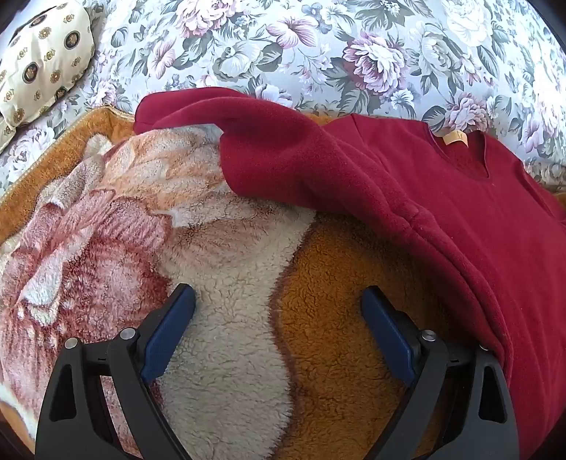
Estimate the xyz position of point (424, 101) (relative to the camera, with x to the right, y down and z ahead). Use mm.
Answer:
(185, -166, 213)

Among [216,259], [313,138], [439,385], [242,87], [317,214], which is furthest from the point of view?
[242,87]

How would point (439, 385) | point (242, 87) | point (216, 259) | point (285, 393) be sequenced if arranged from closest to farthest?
point (439, 385) → point (285, 393) → point (216, 259) → point (242, 87)

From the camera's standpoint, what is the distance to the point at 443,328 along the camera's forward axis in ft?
0.31

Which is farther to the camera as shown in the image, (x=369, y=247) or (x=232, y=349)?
(x=369, y=247)

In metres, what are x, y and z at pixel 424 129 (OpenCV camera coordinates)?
(0.178, -0.127, 0.222)

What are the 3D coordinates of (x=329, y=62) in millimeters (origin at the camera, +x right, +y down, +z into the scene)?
(58, -205, 215)

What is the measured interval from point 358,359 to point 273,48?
32.1cm

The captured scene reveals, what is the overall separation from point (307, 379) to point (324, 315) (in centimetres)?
3.4

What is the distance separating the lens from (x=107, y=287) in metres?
0.11

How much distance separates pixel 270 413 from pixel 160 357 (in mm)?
54

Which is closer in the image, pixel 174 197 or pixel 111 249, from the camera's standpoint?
pixel 111 249

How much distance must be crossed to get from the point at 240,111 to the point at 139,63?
0.30 metres

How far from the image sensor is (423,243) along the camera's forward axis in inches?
3.35

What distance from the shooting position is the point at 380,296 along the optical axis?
0.10 metres

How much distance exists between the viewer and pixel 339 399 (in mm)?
79

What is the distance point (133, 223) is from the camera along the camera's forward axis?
13.9 centimetres

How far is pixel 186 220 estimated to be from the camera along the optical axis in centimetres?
14.3

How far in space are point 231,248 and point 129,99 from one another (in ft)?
1.19

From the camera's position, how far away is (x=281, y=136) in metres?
0.12

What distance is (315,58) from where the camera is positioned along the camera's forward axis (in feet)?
0.71

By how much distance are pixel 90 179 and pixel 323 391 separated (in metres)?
0.29

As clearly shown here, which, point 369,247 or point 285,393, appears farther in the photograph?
point 369,247
